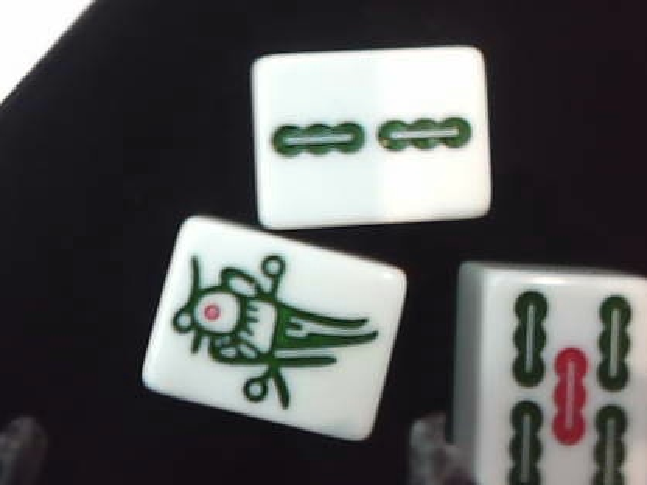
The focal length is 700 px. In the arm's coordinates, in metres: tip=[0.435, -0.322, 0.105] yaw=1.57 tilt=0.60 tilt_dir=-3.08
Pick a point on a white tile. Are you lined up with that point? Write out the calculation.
White tile: at (274, 330)
Where the gripper would land if lowered straight down: (241, 401)
Offset right in the picture ≈ 0.006 m
Offset up in the picture ≈ 0.013 m
Picture right, in the arm's axes = (cos(yaw), sin(yaw)) = (cos(1.57), sin(1.57)) = (0.001, 1.000)
Picture up, in the arm's axes = (-sin(yaw), cos(yaw)) = (-1.000, 0.001)
Move = offset right · picture right + offset up · picture up = 0.006 · (0.001, 1.000) + 0.013 · (-1.000, 0.001) = (-0.013, 0.006) m
New position = tip + move = (0.435, -0.322) + (-0.013, 0.006) = (0.422, -0.316) m
Distance to move = √((-0.013)² + 0.006²) = 0.014 m
Lined up (within 0.02 m)? 0.014 < 0.02, so yes
